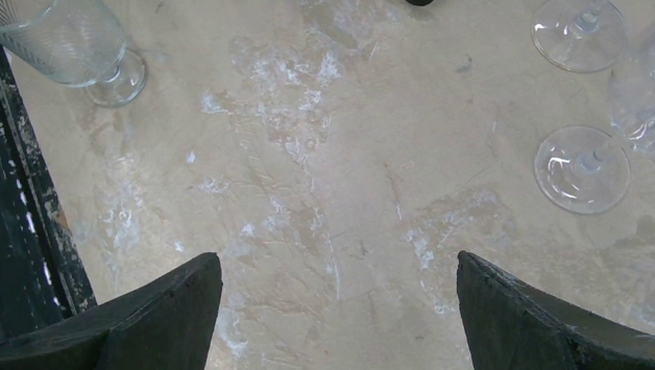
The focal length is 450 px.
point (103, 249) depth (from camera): 349 millimetres
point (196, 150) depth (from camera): 364 millimetres
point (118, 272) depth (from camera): 343 millimetres
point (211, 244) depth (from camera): 341 millimetres
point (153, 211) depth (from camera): 354 millimetres
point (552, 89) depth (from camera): 346 millimetres
